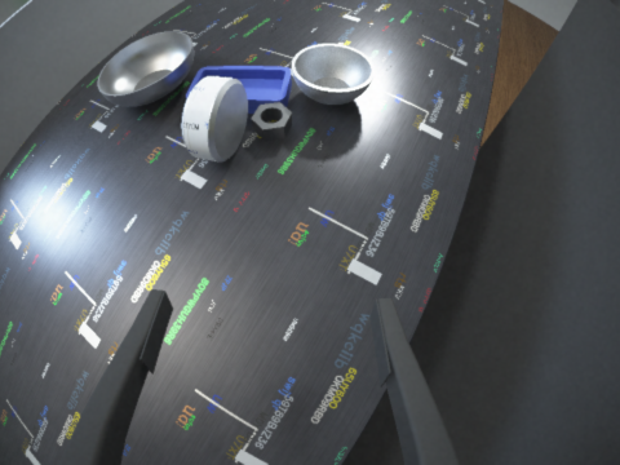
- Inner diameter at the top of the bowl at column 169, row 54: 13.7 centimeters
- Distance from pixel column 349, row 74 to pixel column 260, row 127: 14.2 centimeters
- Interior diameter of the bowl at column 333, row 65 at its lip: 8.9 centimeters
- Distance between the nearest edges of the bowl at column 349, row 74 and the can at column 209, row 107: 5.8 centimeters
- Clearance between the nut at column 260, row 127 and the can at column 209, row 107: 0.6 centimeters
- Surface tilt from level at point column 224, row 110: 89°
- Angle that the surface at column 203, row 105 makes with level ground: 25°
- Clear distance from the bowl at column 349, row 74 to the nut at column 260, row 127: 2.7 centimeters
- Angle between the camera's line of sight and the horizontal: 68°
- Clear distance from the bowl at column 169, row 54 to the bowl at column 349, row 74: 13.4 centimeters
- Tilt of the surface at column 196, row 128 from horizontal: 55°
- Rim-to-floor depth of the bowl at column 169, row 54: 4.7 centimeters
